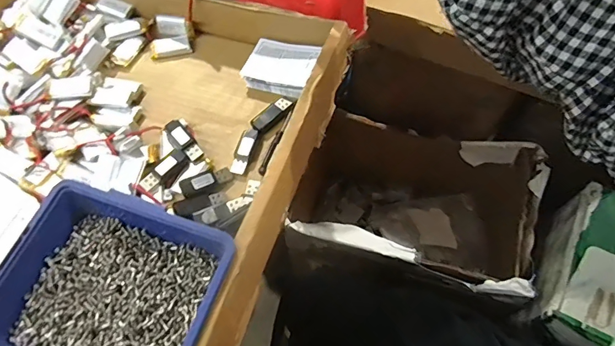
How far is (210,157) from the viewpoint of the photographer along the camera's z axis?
0.380 meters

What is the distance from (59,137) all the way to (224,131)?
0.144 m

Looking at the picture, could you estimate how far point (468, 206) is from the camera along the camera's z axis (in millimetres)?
833

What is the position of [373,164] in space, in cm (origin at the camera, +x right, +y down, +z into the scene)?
(15.5, -2.0, 99.4)

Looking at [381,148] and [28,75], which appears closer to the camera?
[28,75]

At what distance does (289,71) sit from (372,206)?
69.9 cm

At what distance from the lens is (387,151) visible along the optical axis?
35.77 inches

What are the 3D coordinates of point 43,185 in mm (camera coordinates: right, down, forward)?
(-212, 10, 330)

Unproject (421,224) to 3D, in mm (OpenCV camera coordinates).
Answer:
(253, 115, 938)

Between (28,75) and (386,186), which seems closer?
(28,75)

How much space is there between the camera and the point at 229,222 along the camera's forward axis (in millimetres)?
327

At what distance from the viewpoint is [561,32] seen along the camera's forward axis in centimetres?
27.5

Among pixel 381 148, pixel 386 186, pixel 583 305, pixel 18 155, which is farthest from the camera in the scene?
pixel 386 186

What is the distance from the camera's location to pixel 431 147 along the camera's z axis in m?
0.848

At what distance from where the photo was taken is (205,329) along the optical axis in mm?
259

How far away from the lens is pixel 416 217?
3.075ft

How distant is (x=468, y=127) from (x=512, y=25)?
583 mm

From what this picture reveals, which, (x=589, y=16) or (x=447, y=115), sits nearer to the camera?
(x=589, y=16)

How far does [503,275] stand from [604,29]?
2.265 feet

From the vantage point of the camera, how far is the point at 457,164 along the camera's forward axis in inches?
33.46

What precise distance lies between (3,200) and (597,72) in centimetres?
45.8

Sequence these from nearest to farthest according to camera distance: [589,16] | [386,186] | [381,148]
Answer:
[589,16] < [381,148] < [386,186]

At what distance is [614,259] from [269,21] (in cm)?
68.0
